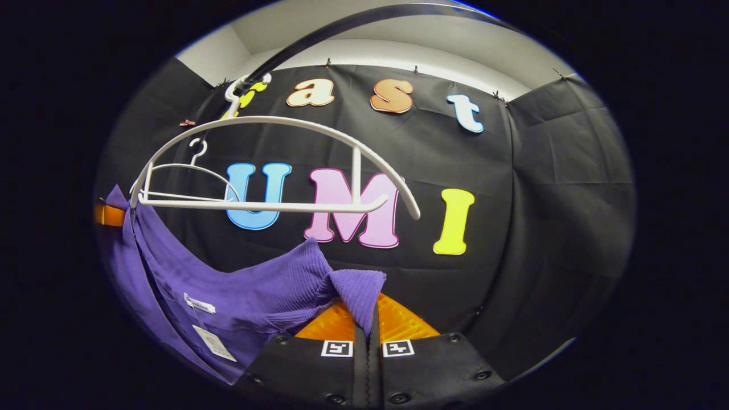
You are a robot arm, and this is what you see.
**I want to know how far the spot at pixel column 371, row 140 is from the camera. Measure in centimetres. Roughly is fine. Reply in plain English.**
Looks like 66 centimetres.

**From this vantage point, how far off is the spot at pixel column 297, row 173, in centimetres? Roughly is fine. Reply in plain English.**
Its depth is about 64 centimetres.

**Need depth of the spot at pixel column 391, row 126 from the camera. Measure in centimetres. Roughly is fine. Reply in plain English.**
That's 67 centimetres.

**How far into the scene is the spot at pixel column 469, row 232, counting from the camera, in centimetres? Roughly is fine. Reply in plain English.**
Roughly 66 centimetres from the viewpoint.

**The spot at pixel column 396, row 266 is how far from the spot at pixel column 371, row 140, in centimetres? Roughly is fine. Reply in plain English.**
I'd say 55 centimetres.

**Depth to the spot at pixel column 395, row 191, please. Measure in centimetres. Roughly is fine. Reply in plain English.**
64 centimetres or so.

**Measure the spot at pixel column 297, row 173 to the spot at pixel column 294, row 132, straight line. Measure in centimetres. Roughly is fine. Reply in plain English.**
About 21 centimetres.

